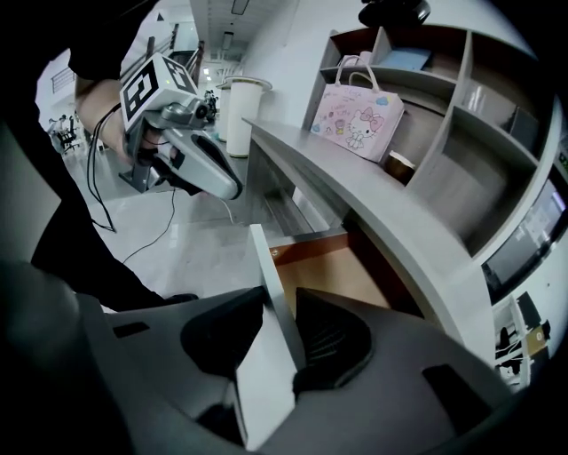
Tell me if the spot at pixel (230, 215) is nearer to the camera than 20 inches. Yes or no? no
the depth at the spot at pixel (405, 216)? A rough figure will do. I'd say 13 centimetres.
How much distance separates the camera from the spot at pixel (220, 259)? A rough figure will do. Looks like 74 centimetres.
